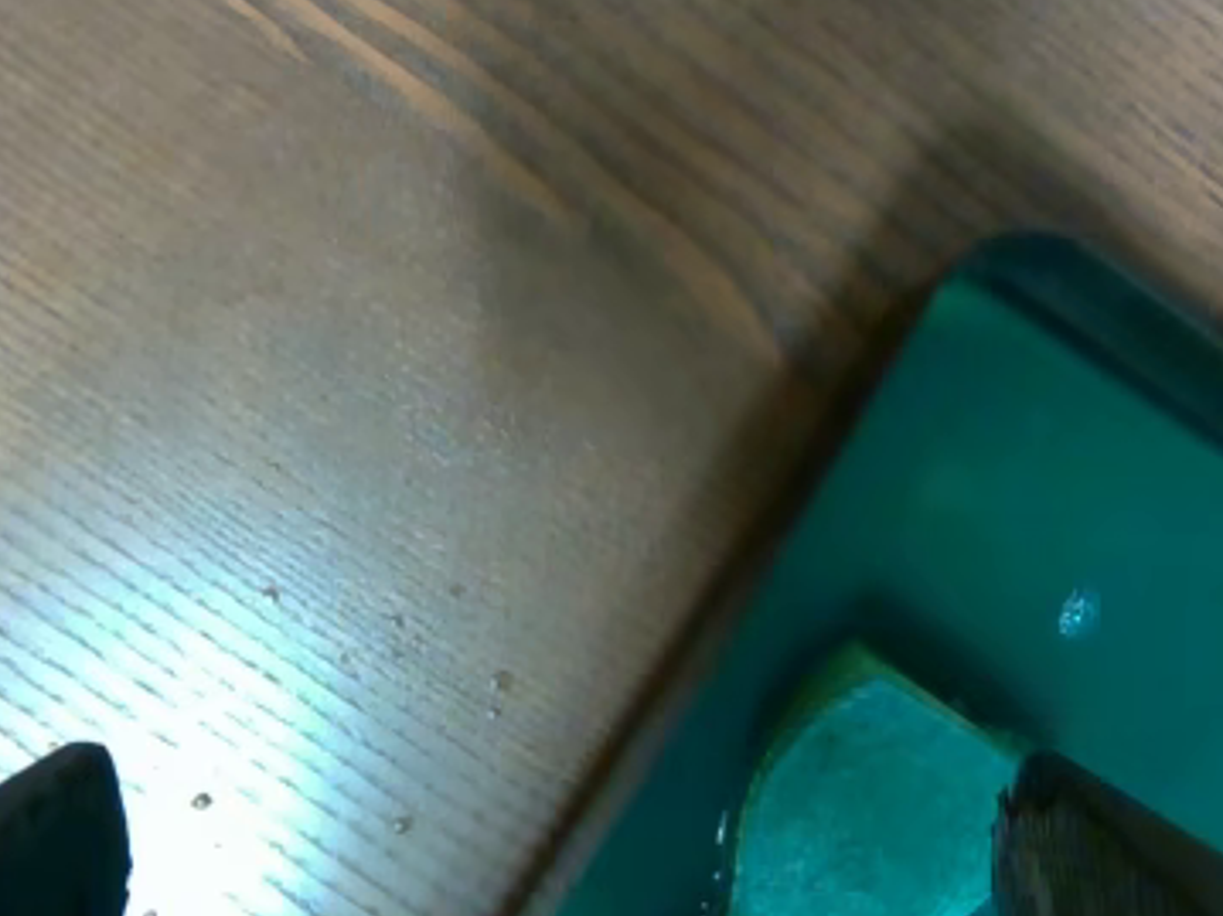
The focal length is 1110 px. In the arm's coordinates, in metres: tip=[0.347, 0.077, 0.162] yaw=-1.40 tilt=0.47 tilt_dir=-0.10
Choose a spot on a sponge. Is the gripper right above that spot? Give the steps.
Sponge: at (884, 774)
Spot straight below the gripper: (460, 555)
Gap right in the image ≈ 0.094 m
Gap up in the image ≈ -0.047 m
Image right, in the arm's axes = (cos(yaw), sin(yaw)) = (cos(-1.40), sin(-1.40)) = (0.170, -0.985)
Image up, in the arm's axes = (-sin(yaw), cos(yaw)) = (0.985, 0.170)
Move = gap right × image right + gap up × image up = 0.094 × (0.170, -0.985) + (-0.047) × (0.985, 0.170) = (-0.030, -0.101) m
New position = tip + move = (0.347, 0.077) + (-0.030, -0.101) = (0.317, -0.024) m
Length of the move = √((-0.030)² + (-0.101)²) = 0.105 m
Lined up (within 0.02 m)? 0.105 ≥ 0.02, so no
